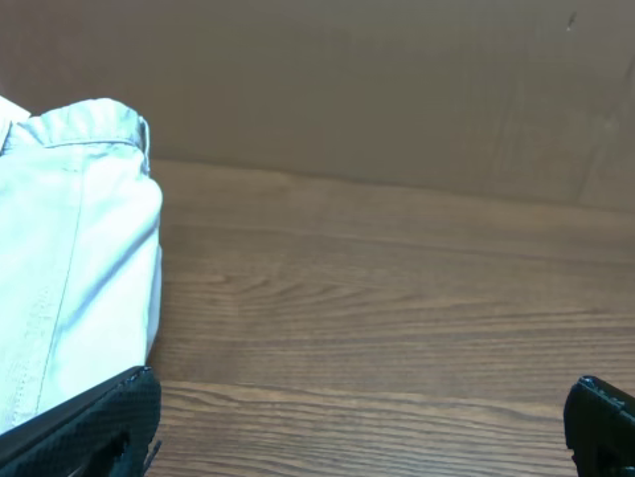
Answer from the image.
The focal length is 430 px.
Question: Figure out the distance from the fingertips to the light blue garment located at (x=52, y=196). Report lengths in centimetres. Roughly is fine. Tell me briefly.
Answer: Measured from the fingertips, the light blue garment located at (x=52, y=196) is 24 centimetres away.

